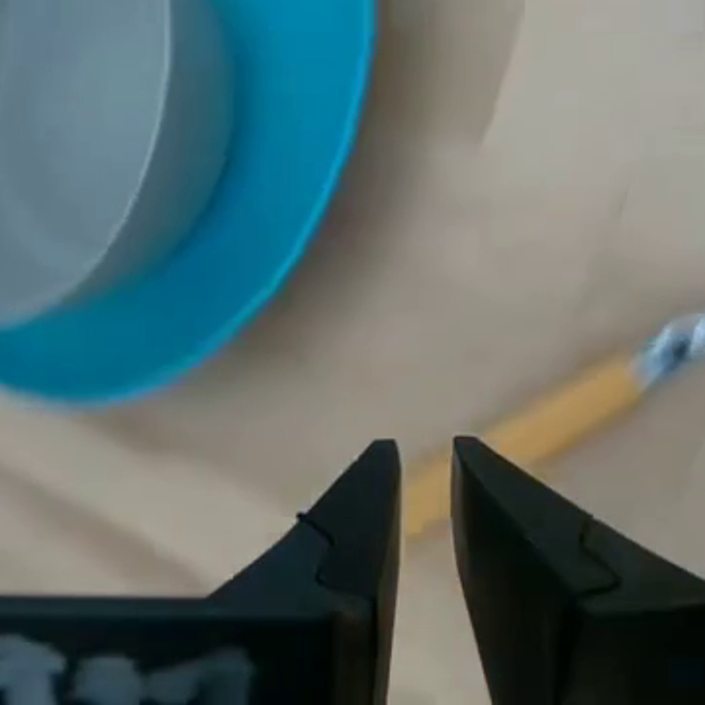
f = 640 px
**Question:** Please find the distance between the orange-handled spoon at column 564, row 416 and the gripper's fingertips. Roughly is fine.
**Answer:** 4 inches

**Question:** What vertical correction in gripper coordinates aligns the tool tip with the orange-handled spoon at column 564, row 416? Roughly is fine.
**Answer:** down: 1 inch

